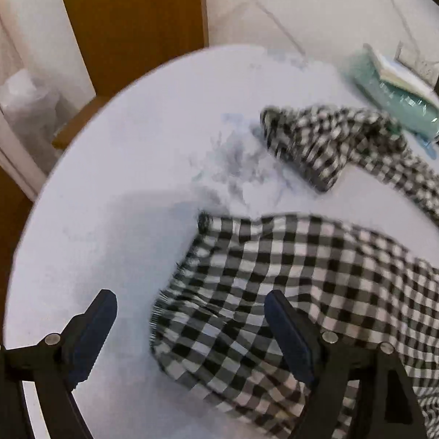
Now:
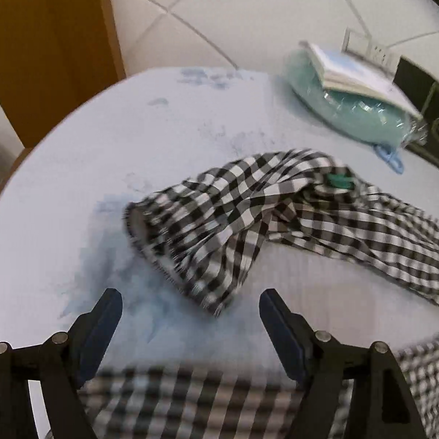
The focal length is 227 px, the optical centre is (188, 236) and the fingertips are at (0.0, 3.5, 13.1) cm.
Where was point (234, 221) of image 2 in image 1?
[333, 132]
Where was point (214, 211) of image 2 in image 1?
[319, 129]
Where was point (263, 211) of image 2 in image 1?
[351, 134]
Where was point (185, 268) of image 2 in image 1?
[306, 154]
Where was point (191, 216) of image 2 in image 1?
[309, 126]
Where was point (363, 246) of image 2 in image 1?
[409, 181]
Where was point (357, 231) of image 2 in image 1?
[405, 170]
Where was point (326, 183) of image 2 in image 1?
[386, 128]
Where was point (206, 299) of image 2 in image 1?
[322, 173]
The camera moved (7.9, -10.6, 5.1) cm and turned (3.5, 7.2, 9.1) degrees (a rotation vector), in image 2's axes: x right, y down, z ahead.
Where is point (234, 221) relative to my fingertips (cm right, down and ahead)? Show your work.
Same point in image 1: (333, 132)
Lens distortion: too large to triangulate
Depth by eye ≈ 15.0 cm
Right of the camera = (x - centre x) * depth / focal length = (234 - 188) * 15.0 / 227 = 3.0 cm
Down from the camera = (y - centre y) * depth / focal length = (221 - 236) * 15.0 / 227 = -1.0 cm
Offset = (right, down, depth) - fingertips = (3.0, -1.0, 15.0) - (0.0, 3.5, 13.1) = (3.0, -4.5, 1.9) cm
If I closed now, would that point be between the fingertips? no
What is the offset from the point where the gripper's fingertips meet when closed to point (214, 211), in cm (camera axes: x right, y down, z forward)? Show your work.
Same point in image 1: (319, 129)
Lens distortion: too large to triangulate
Depth by eye ≈ 16.1 cm
Right of the camera = (x - centre x) * depth / focal length = (214 - 188) * 16.1 / 227 = 1.8 cm
Down from the camera = (y - centre y) * depth / focal length = (211 - 236) * 16.1 / 227 = -1.8 cm
Offset = (right, down, depth) - fingertips = (1.8, -1.8, 16.1) - (0.0, 3.5, 13.1) = (1.8, -5.3, 3.0) cm
If I closed now, would that point be between the fingertips? no
